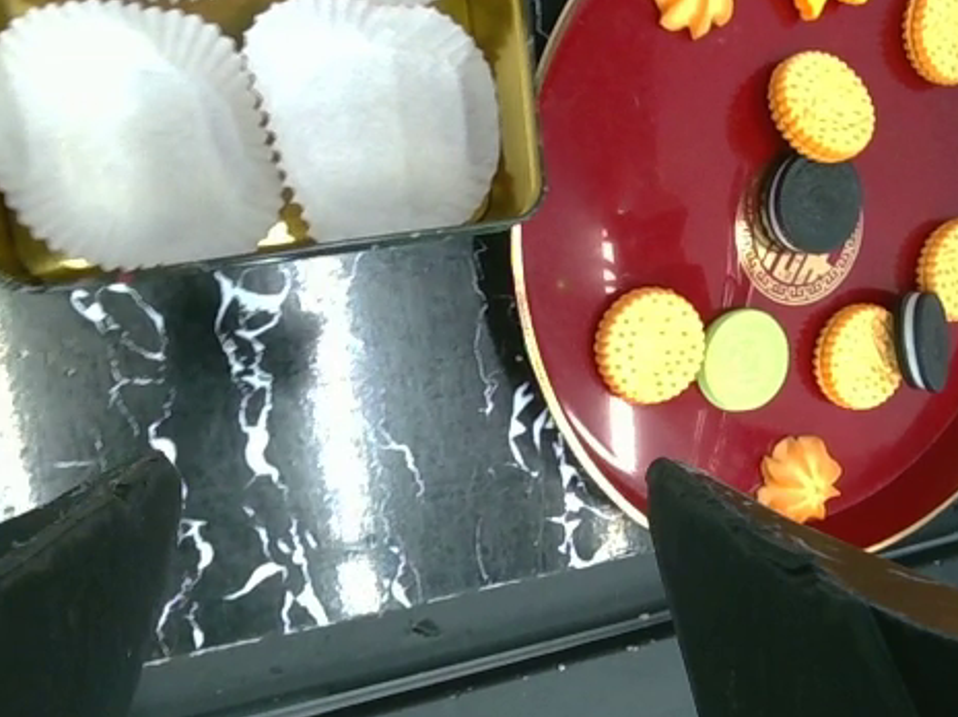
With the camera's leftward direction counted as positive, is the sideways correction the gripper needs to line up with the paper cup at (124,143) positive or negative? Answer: positive
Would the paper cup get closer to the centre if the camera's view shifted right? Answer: no
